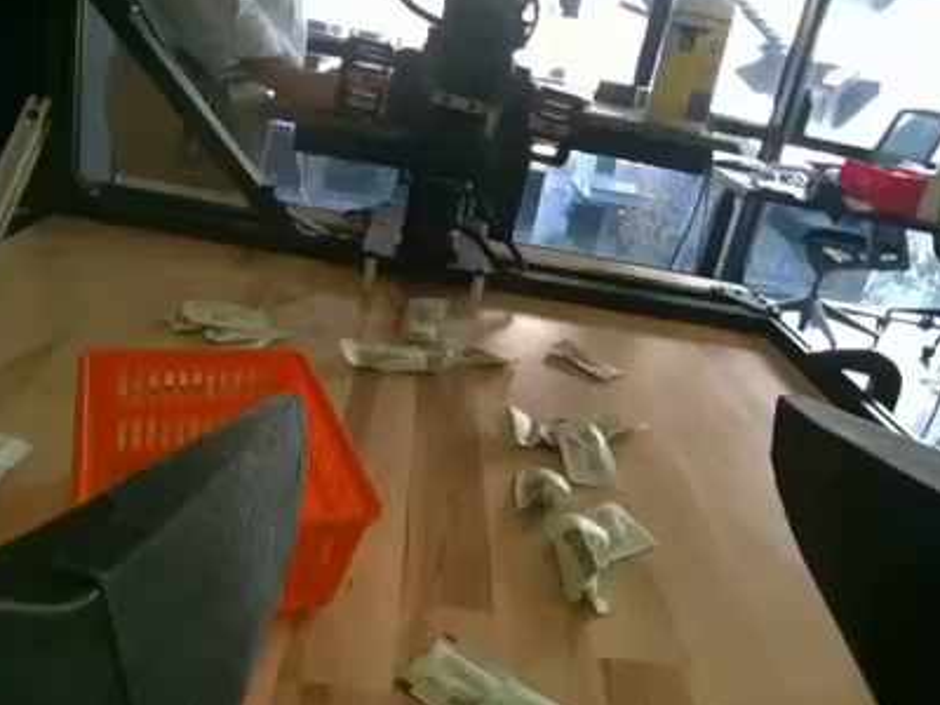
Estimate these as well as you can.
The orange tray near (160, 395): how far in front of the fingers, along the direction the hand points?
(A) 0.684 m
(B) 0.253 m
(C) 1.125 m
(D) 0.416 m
B
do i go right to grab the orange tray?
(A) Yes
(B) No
B
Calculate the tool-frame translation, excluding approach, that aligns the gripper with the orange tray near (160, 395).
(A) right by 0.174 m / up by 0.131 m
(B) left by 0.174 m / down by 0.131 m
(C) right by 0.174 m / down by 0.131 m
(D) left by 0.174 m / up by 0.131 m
B
